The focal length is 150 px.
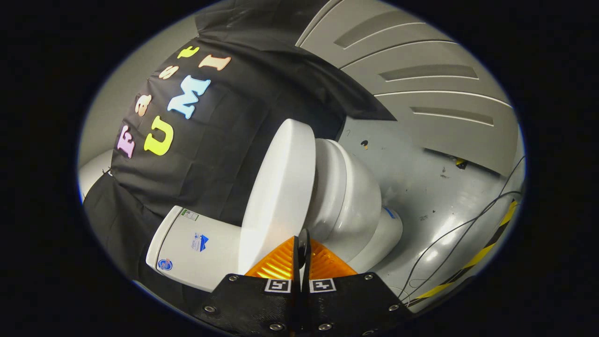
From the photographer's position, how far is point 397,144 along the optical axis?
2.142 feet

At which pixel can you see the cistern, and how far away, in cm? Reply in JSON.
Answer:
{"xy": [196, 248], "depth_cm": 33.4}

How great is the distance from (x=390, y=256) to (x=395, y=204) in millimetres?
251

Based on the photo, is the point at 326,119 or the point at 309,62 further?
the point at 326,119

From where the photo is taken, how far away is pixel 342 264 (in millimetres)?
87

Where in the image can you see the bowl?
[360,205]

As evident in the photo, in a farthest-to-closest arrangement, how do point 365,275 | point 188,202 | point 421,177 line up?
point 188,202 → point 421,177 → point 365,275

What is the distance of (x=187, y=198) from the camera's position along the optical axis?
87.5 centimetres

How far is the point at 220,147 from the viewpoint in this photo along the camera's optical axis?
880 mm

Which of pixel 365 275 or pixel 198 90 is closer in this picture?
pixel 365 275

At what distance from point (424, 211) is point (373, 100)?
74.9cm

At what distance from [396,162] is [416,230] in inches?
14.42

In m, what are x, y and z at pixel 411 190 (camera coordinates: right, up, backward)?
(0.424, -0.072, -0.506)

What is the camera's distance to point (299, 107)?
0.959 metres

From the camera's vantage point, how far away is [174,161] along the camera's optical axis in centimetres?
79.1

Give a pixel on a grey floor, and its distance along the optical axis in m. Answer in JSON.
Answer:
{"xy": [421, 168], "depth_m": 0.493}

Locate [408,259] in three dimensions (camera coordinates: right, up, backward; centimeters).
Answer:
(37.9, -35.6, -37.9)

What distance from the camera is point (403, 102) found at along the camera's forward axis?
0.239m

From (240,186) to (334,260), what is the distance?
39.16 inches

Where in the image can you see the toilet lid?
(281, 187)

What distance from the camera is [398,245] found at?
44.5 centimetres
